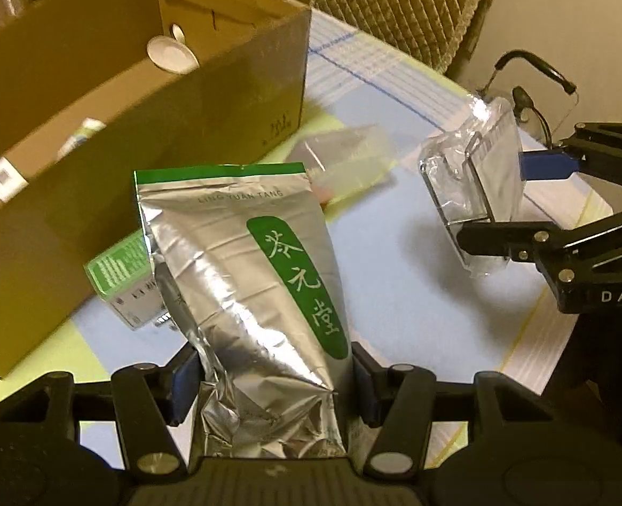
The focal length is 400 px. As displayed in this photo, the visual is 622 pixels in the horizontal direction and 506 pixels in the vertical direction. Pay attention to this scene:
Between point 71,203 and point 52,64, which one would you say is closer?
point 71,203

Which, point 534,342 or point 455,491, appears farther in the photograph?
point 534,342

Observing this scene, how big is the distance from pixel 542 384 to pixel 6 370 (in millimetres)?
386

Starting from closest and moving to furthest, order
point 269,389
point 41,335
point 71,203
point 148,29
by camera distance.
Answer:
point 269,389, point 71,203, point 41,335, point 148,29

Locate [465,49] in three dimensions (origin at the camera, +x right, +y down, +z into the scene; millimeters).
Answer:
(363, -461, 769)

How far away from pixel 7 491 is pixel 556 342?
33.5 centimetres

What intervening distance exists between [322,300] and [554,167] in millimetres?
181

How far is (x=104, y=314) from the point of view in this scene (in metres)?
0.241

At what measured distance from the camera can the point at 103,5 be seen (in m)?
0.274

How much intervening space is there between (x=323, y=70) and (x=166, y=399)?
1.259 feet

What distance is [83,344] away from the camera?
0.750ft

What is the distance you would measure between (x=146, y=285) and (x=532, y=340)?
276 mm

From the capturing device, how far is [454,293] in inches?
10.95

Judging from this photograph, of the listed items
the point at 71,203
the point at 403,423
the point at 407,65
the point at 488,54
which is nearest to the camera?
the point at 403,423

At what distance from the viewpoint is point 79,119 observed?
1.048 ft

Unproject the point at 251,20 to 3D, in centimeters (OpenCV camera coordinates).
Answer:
(-4.4, -18.3, 26.9)

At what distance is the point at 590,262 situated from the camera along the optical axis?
0.140 meters

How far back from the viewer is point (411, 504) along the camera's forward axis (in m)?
0.050

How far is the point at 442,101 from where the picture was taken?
386 millimetres

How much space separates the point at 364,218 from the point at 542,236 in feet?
0.531

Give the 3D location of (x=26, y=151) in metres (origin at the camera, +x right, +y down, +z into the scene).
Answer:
(-0.268, -0.096, 0.294)

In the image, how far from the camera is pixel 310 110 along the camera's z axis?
0.356 m

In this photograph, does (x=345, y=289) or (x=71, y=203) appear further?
(x=345, y=289)
